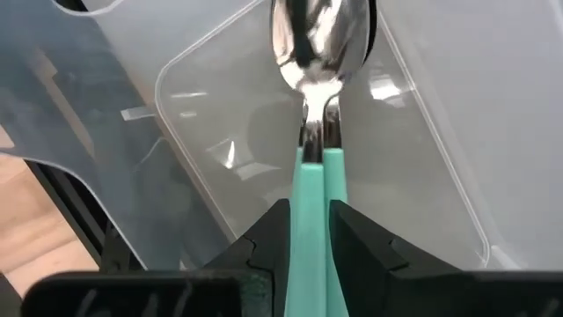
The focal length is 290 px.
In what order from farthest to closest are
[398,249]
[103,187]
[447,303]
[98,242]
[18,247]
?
[18,247], [98,242], [103,187], [398,249], [447,303]

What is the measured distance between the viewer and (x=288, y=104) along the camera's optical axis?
140 mm

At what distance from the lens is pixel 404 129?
0.134 meters

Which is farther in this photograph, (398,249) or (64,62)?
(64,62)

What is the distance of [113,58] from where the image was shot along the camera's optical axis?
0.146 meters

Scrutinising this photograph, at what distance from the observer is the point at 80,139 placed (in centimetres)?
12.0

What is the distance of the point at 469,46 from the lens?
120mm

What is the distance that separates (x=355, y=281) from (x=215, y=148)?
0.105m

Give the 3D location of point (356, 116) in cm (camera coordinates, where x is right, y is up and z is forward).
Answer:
(3.5, 2.1, 13.5)

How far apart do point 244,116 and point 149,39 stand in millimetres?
61

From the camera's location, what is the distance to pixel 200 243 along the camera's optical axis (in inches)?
5.72

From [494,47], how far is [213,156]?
0.140m

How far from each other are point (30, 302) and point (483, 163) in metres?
0.160

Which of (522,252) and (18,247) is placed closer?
(522,252)

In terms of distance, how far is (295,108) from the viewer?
0.459 ft

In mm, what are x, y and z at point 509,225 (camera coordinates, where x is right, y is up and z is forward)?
(112, -32, 140)

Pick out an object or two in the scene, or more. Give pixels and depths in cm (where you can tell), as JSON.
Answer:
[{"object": "teal-handled shiny spoon", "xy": [314, 105], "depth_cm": 10.9}, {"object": "clear rectangular plastic bin", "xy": [220, 158]}]

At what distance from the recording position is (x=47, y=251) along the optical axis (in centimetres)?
20.0
